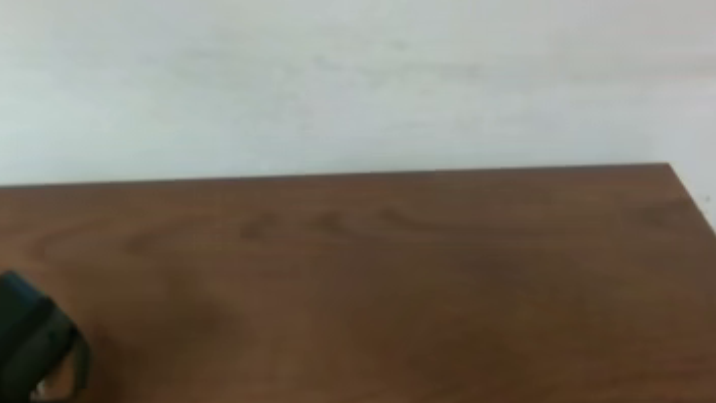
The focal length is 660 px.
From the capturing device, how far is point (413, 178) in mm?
845

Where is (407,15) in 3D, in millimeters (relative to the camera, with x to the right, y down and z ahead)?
(52, -202, 735)

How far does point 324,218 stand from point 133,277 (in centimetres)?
22.9

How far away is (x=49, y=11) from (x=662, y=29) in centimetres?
67.8

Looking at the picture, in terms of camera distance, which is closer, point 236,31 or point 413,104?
point 236,31

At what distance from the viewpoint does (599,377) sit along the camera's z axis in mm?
663

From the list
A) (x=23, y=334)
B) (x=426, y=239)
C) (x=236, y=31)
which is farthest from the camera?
(x=426, y=239)

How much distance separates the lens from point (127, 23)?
69.5 centimetres

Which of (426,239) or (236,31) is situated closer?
(236,31)

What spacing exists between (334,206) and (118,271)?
0.262 meters

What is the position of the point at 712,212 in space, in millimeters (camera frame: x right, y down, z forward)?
(515, 18, 1010)

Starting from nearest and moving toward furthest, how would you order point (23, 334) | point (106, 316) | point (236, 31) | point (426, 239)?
point (23, 334)
point (106, 316)
point (236, 31)
point (426, 239)

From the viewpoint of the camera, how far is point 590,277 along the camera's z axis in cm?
75.3

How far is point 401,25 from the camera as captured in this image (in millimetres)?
743

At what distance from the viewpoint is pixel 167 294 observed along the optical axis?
27.01 inches

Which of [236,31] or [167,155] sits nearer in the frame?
[236,31]

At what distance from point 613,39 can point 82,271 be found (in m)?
0.653

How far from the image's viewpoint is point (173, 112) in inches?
30.45

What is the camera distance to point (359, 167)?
0.867 m

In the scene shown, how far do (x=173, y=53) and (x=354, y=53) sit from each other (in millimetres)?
203

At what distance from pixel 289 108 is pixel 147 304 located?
0.934 feet

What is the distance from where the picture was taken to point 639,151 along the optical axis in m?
0.910

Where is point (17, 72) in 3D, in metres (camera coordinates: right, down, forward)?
(-0.381, -0.145, 0.710)
